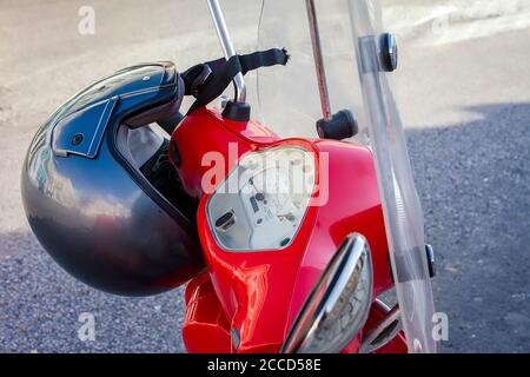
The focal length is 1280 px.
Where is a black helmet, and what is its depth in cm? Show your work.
Position in the image: (113, 185)
Edges: (106, 79), (123, 293)
Apparent size = sqrt((123 - 106)**2 + (293 - 79)**2) = 215 px
Actual size ~ 24.0 cm
Depth = focal length * actual size / apparent size = 1280 * 24.0 / 215 = 142.9 cm
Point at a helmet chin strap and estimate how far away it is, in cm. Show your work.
Position in the image: (225, 73)
Edges: (185, 91), (284, 50)
Apparent size = sqrt((284 - 185)**2 + (91 - 50)**2) = 107 px
Actual size ~ 12.5 cm
Depth = focal length * actual size / apparent size = 1280 * 12.5 / 107 = 149.5 cm
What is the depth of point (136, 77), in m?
1.469
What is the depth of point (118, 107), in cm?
142.3
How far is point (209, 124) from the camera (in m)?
1.480
